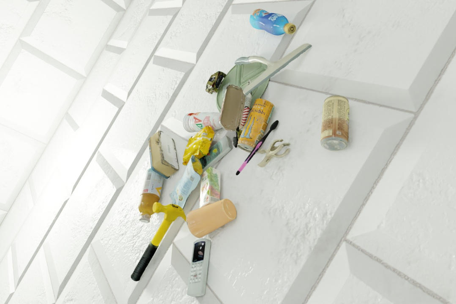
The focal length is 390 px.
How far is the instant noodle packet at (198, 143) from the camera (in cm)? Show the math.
Edges: (211, 127), (183, 164)
Physical span across the line of sight ≈ 15.0 cm
Apparent span = √((211 − 183)² + (164 − 127)²) = 46 px
Distance from the camera = focal length × physical span / apparent span = 390 × 15.0 / 46 = 127.2 cm
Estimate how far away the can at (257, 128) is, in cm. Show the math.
Edges: (267, 100), (245, 150)
Physical span across the line of sight ≈ 15.2 cm
Apparent span = √((267 − 245)² + (150 − 100)²) = 55 px
Distance from the camera = focal length × physical span / apparent span = 390 × 15.2 / 55 = 107.8 cm
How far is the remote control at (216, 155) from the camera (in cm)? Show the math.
Edges: (202, 166), (231, 139)
Physical span across the line of sight ≈ 12.3 cm
Apparent span = √((231 − 202)² + (166 − 139)²) = 40 px
Distance from the camera = focal length × physical span / apparent span = 390 × 12.3 / 40 = 119.9 cm
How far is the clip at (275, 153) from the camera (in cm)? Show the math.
Edges: (257, 164), (289, 148)
Physical span across the line of sight ≈ 9.2 cm
Apparent span = √((289 − 257)² + (164 − 148)²) = 36 px
Distance from the camera = focal length × physical span / apparent span = 390 × 9.2 / 36 = 99.7 cm
